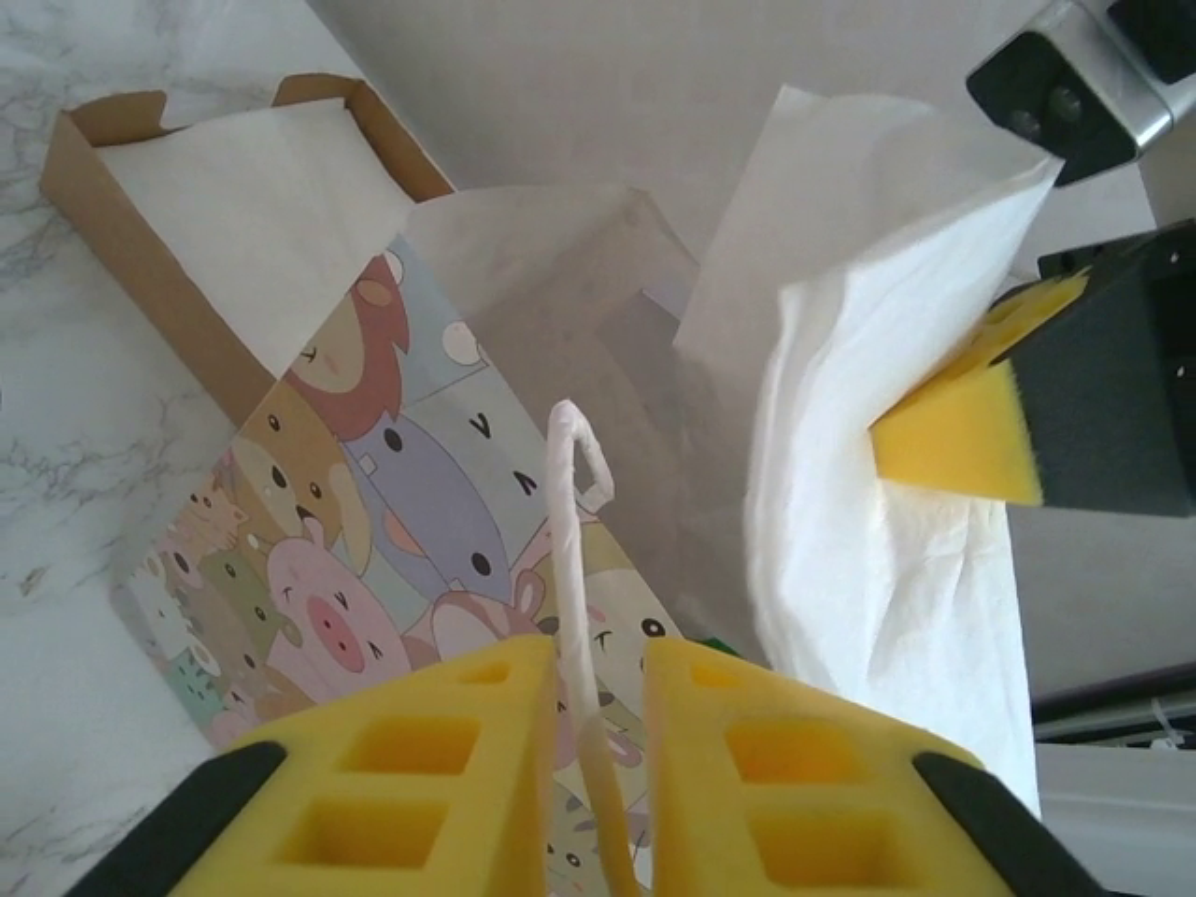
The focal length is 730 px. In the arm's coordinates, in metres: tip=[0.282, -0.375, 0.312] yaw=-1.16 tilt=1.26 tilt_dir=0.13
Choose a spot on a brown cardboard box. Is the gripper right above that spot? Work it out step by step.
Brown cardboard box: at (113, 187)
Spot straight below the gripper: (96, 867)
Gap right in the picture ≈ -0.109 m (measured parallel to the ground, though from here the point appears right of the landing spot)
Gap up in the picture ≈ 0.271 m
Picture right, in the arm's axes = (cos(yaw), sin(yaw)) = (cos(-1.16), sin(-1.16)) = (0.399, -0.917)
Picture up, in the arm's axes = (-sin(yaw), cos(yaw)) = (0.917, 0.399)
Move = gap right × picture right + gap up × picture up = -0.109 × (0.399, -0.917) + 0.271 × (0.917, 0.399) = (0.205, 0.208) m
New position = tip + move = (0.282, -0.375) + (0.205, 0.208) = (0.487, -0.167) m
Length of the move = √(0.205² + 0.208²) = 0.292 m
Lined up (within 0.02 m)? 0.292 ≥ 0.02, so no
